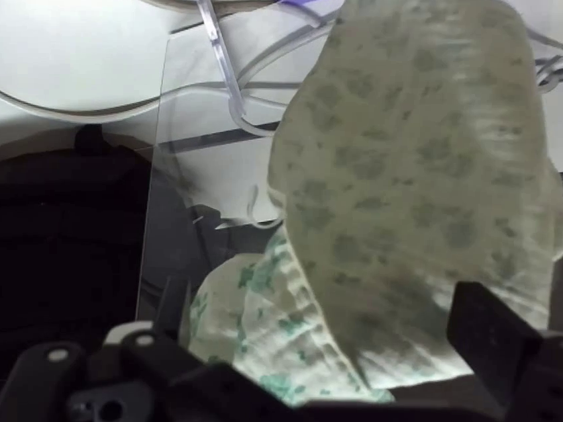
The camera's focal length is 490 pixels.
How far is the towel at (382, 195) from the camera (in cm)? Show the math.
Real size: about 12.5 cm
Edge pixels: (272, 142), (552, 278)
Size in the image = sqrt((552 - 272)^2 + (278 - 142)^2) = 311 px
Depth = focal length * real size / size in the image = 490 * 12.5 / 311 = 19.7 cm
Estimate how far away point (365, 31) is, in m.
0.258
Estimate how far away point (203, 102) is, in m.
0.555
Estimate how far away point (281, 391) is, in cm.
18.0
